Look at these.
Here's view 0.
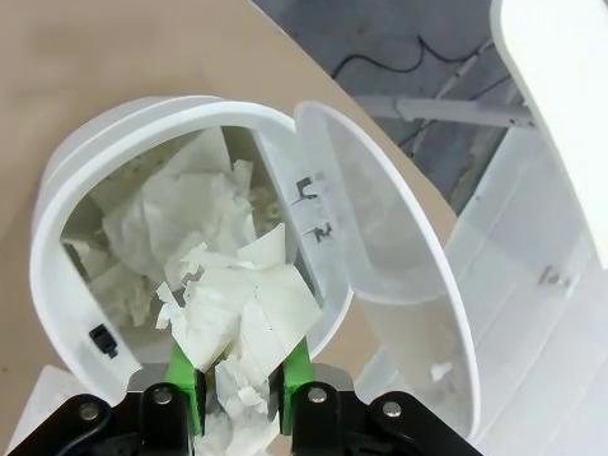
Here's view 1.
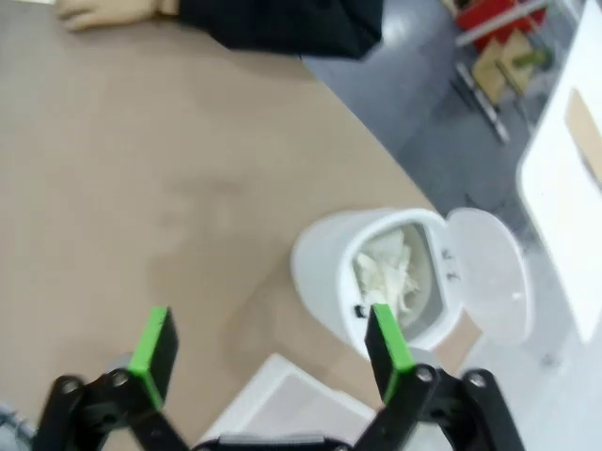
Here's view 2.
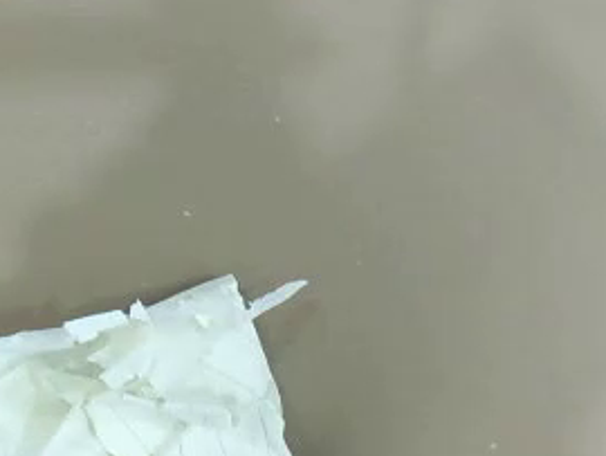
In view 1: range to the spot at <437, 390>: 0.091 m.
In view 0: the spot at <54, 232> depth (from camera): 0.142 m.
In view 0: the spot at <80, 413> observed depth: 0.091 m.
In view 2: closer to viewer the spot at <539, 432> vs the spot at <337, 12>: The spot at <337, 12>.
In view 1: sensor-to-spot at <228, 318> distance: 0.371 m.
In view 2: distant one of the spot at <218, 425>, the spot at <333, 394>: The spot at <333, 394>.
